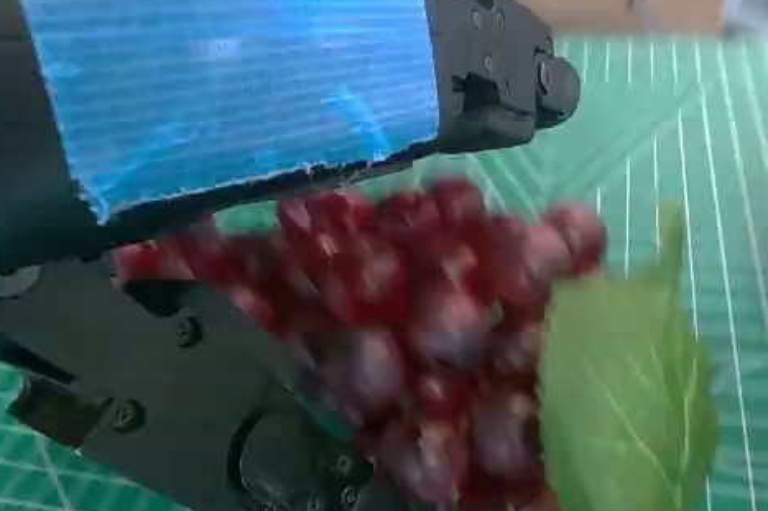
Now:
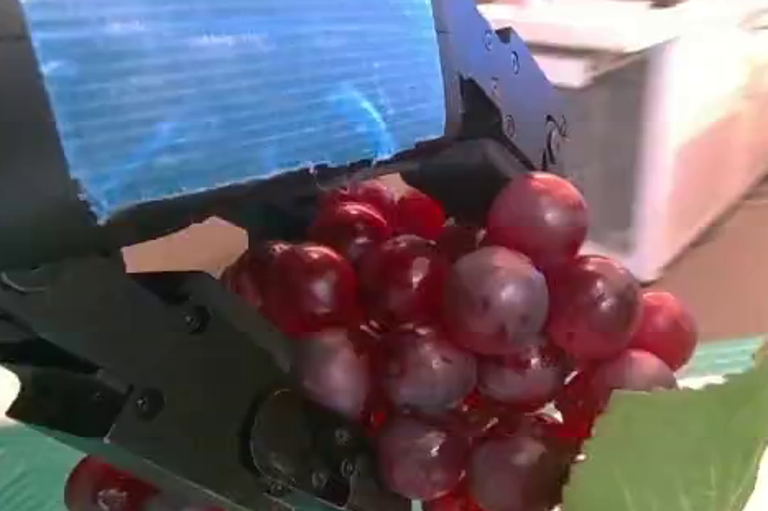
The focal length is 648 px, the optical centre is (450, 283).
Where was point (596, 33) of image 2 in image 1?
out of view
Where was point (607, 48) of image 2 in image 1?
out of view
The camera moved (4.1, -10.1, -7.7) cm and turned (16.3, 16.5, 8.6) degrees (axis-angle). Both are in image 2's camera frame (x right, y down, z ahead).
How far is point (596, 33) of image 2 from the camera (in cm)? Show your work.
In image 1: out of view, so can't triangulate
Depth ≈ 162.4 cm
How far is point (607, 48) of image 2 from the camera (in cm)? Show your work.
In image 1: out of view, so can't triangulate
Depth ≈ 162.1 cm
